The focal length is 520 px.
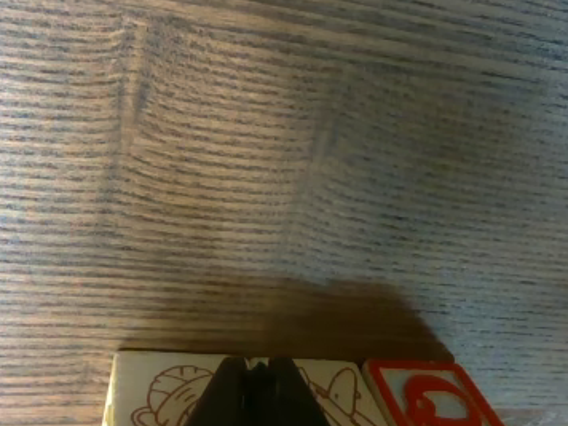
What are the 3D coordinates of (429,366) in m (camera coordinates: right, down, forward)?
(0.038, 0.040, 0.136)

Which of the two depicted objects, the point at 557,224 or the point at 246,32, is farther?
the point at 557,224

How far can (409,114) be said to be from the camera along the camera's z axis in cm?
10.2

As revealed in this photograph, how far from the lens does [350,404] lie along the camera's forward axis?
11.9 cm

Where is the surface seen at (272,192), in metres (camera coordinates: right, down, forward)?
(-0.003, -0.004, 0.104)

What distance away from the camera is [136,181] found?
9.6 cm

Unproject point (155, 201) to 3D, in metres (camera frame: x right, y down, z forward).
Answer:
(-0.025, -0.002, 0.099)

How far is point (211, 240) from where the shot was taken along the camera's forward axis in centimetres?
10.6

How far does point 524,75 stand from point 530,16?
11 millimetres

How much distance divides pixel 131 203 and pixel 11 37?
0.035 metres

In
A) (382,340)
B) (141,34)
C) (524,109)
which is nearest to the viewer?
(141,34)

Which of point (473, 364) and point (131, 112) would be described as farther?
point (473, 364)

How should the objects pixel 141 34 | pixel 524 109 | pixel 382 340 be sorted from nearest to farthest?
pixel 141 34
pixel 524 109
pixel 382 340

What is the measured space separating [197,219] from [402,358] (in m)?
0.070

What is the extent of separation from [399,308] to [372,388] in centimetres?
2.0

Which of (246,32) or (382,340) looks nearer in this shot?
(246,32)

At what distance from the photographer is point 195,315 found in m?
0.114

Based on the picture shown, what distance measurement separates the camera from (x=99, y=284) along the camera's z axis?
0.345ft

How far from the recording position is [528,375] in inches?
6.07

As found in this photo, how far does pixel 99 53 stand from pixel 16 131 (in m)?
0.020

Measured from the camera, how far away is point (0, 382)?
111mm

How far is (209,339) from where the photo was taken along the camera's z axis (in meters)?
0.119
